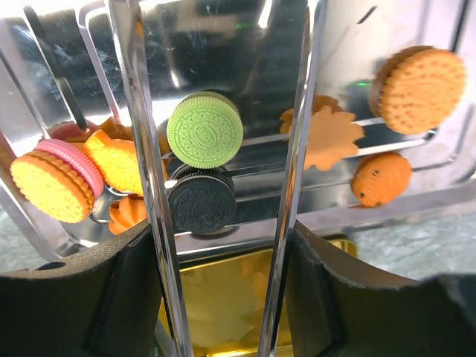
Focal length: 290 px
the pink-filled sandwich cookie @ (x=56, y=182) separation from fingertips: 9.3cm
depth of the flower-shaped orange cookie @ (x=331, y=137): 17.2cm
the black cookie @ (x=201, y=201) offset left or right: 1.7cm to the left
required lateral move for the flower-shaped orange cookie @ (x=331, y=137): right
the green cookie @ (x=204, y=130) fingertip range: 5.1cm
